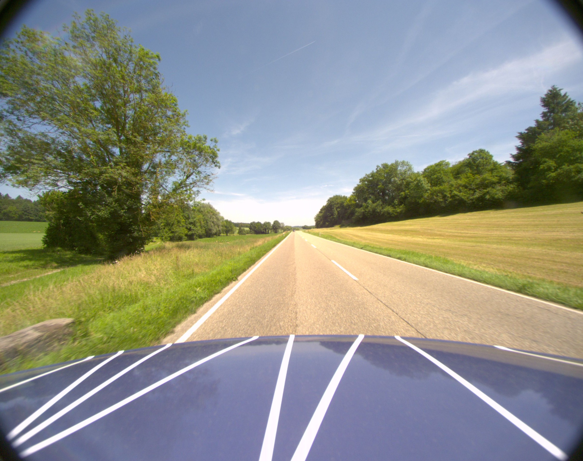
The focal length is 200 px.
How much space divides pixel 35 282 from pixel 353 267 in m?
16.6

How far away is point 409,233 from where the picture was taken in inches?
1335

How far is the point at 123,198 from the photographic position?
665 inches

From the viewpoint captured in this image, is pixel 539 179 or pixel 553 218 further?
pixel 539 179

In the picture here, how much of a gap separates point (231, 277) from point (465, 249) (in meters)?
19.2

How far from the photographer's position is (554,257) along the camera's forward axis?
12028 mm

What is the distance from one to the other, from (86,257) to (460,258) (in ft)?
120

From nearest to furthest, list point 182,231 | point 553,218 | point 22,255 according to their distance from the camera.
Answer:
point 22,255, point 553,218, point 182,231

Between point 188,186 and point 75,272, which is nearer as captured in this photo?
point 75,272

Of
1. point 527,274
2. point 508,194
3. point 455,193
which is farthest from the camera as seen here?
point 455,193

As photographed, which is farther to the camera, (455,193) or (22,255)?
(455,193)

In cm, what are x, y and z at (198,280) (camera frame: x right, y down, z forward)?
(-383, 193, 833)

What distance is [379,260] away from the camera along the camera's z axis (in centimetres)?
1163

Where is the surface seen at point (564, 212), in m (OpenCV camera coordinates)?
(39.10, -2.95, 29.42)

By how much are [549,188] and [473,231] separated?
109 ft

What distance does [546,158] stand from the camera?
134ft

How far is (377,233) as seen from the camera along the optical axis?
3976 cm

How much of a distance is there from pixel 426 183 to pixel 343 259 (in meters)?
70.6

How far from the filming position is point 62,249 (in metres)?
23.2

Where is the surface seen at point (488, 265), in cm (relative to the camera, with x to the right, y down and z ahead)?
(1145, 189, 1198)

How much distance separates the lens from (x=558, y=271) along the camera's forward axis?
975cm

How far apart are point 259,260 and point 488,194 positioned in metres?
64.9

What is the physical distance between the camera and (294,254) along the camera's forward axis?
1440 centimetres
